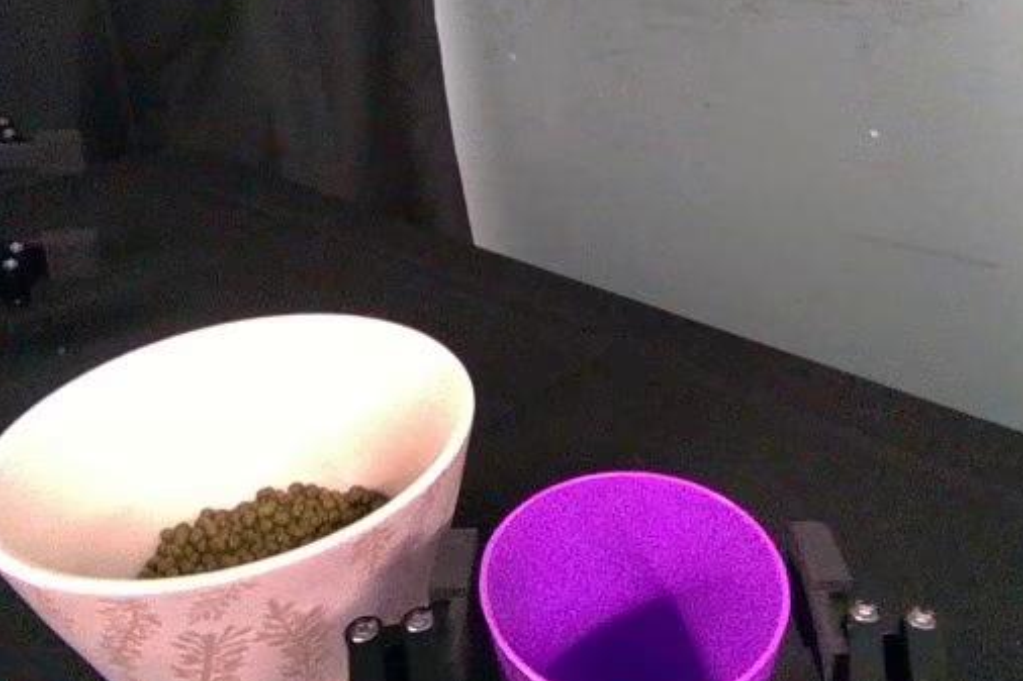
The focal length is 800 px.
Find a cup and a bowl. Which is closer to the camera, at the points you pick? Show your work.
Cup: at (635, 593), depth: about 18.2 cm
Bowl: at (209, 415), depth: about 28.0 cm
Comparison: 18.2 < 28.0
Answer: cup
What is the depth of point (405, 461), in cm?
28.1
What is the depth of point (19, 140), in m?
0.36
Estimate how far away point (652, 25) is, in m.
0.75
